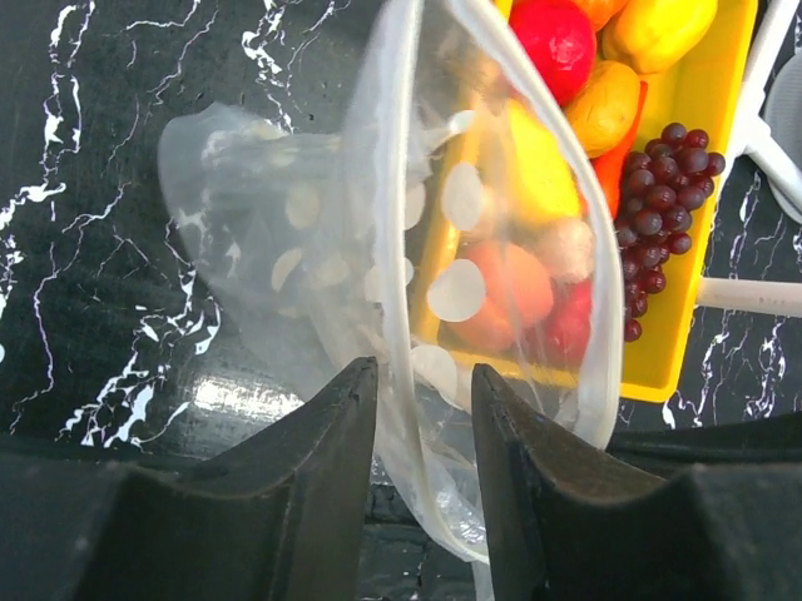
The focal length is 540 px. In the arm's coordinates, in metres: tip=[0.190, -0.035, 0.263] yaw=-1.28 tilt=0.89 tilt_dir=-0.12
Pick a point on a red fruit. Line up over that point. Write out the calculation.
Red fruit: pixel (552, 28)
Going straight down, the gripper lands at: (267, 303)
Error right in the picture: about 0.180 m
Error up in the picture: about 0.188 m
Picture right, in the arm's axes = (cos(yaw), sin(yaw)) = (cos(-1.28), sin(-1.28)) = (0.287, -0.958)
Picture up, in the arm's axes = (-sin(yaw), cos(yaw)) = (0.958, 0.287)
Move = error right * picture right + error up * picture up = 0.180 * (0.287, -0.958) + 0.188 * (0.958, 0.287) = (0.232, -0.118) m
New position = tip + move = (0.190, -0.035) + (0.232, -0.118) = (0.422, -0.153) m
Distance to move = sqrt(0.232^2 + (-0.118)^2) = 0.260 m
Lined up before the move (within 0.02 m)? 0.260 >= 0.02, so no
